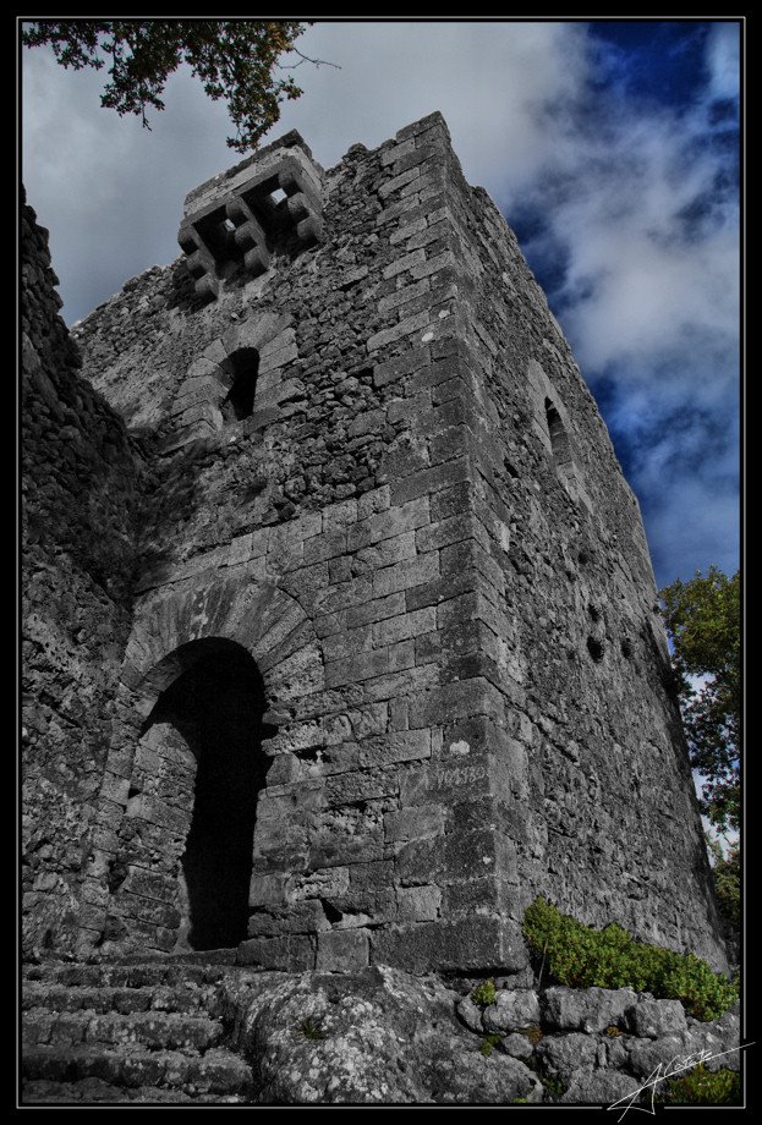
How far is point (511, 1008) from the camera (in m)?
3.877
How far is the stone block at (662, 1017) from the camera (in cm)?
384.2
